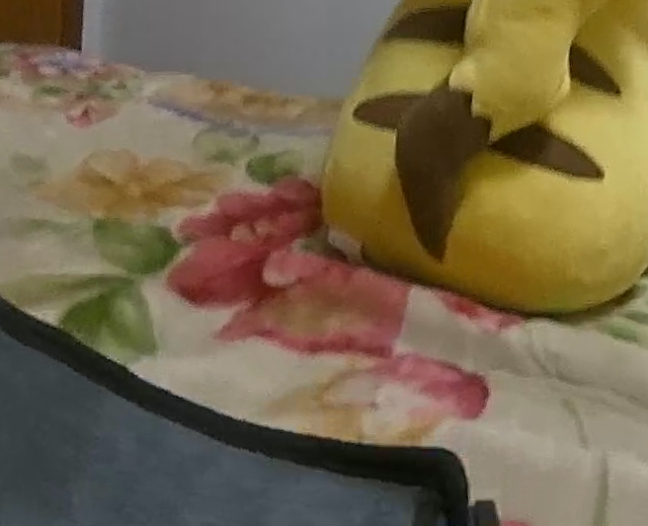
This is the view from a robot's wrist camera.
Pixel [635, 112] lies at roughly 16.4 in from the camera.
The estimated depth of pixel [385, 94] from the camera is 17.1 in.
The distance of pixel [41, 446] from pixel [253, 255] is about 10.6 in.
Looking through the camera, pixel [230, 31] is about 63.9 in away.
